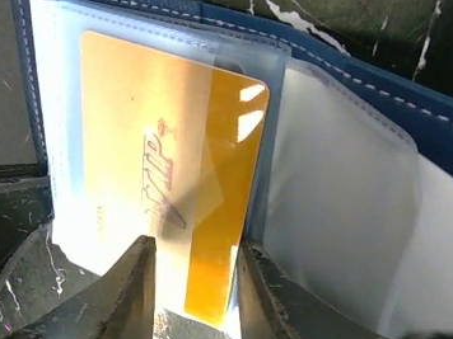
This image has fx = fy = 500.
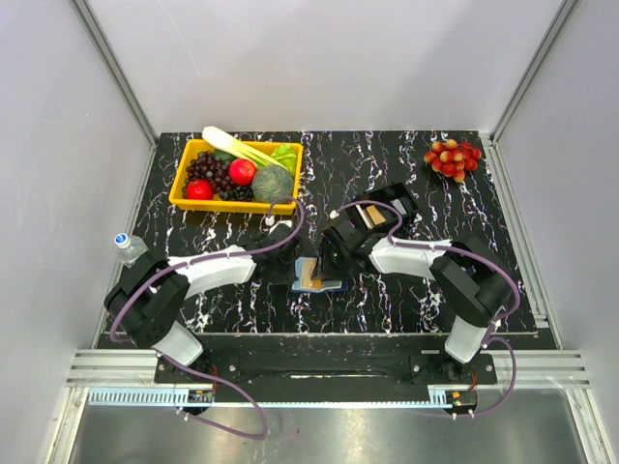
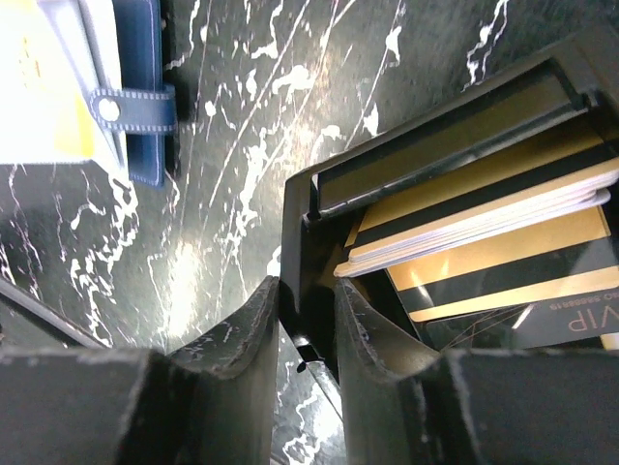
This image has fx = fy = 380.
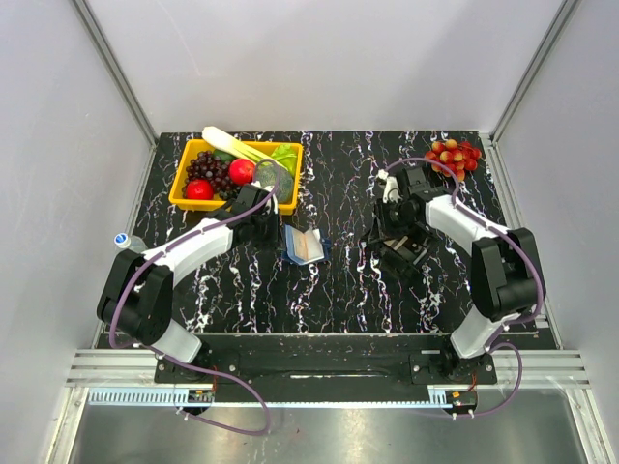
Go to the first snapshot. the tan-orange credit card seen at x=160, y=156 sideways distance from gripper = Left: 10 mm
